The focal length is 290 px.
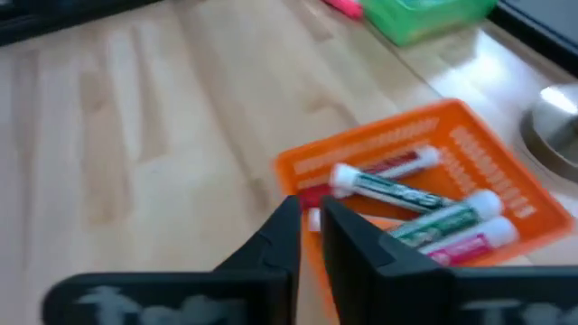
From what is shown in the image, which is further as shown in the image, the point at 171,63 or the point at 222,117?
the point at 171,63

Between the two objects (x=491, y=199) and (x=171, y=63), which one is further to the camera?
(x=171, y=63)

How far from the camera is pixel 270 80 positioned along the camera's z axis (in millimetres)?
328

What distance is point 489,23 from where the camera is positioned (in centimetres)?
35.5

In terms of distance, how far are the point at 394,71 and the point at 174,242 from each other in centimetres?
28.0

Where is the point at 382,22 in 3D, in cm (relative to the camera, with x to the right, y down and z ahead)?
(11.3, -16.4, 34.6)

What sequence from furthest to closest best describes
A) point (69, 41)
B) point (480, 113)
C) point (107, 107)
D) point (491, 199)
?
point (69, 41) > point (107, 107) > point (480, 113) > point (491, 199)

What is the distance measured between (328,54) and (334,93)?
0.208 ft

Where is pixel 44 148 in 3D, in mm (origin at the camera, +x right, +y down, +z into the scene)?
(-249, -12, 298)

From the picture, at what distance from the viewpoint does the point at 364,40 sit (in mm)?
355

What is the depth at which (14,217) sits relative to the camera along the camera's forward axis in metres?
0.258

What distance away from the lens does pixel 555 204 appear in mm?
174

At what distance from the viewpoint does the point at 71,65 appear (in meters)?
0.367

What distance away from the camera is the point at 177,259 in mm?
230

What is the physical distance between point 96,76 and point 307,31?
0.871ft

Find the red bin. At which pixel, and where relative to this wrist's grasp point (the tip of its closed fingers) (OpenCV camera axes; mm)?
(461, 170), offset (125, -11, 119)

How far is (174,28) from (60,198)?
25.5 cm

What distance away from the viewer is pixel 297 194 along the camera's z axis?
230mm
